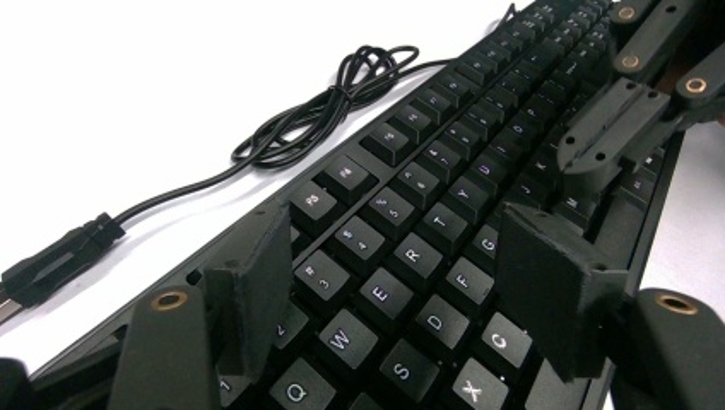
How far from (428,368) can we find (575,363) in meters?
0.05

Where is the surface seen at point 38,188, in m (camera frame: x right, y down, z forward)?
(-0.127, -0.006, 0.144)

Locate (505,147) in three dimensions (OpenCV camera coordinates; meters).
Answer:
(0.066, -0.027, 0.172)

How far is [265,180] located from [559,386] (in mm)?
133

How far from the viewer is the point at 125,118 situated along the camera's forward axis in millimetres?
173

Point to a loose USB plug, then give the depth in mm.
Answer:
(52, 263), 118 mm

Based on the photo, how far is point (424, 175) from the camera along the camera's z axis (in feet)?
0.50

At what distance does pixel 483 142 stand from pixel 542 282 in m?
0.11

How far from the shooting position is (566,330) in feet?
0.23

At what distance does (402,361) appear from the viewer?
4.25 inches

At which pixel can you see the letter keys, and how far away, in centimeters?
(411, 257), 12.9 centimeters

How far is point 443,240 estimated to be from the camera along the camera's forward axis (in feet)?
0.45

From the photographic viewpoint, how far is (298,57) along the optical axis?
22.6 cm

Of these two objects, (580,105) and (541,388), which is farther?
(580,105)

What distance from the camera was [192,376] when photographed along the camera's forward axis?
48 millimetres

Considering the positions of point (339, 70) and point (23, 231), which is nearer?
point (23, 231)

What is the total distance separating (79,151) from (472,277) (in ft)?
0.56

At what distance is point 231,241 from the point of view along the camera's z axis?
0.07 metres
